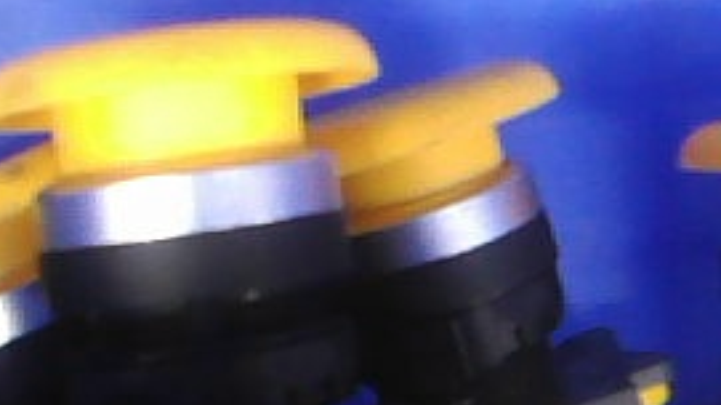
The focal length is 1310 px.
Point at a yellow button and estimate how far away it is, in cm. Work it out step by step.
Pixel: (192, 94)
Opposite edges: (166, 26), (180, 167)
Span in pixels = sqrt((180 - 166)**2 + (167 - 26)**2) = 142 px
Physical span ~ 1.2 cm
Distance from the camera = focal length * physical span / span in pixels = 1310 * 1.2 / 142 = 11.1 cm
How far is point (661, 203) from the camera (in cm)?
17.1
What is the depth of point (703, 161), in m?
0.152
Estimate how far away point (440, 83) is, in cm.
13.7
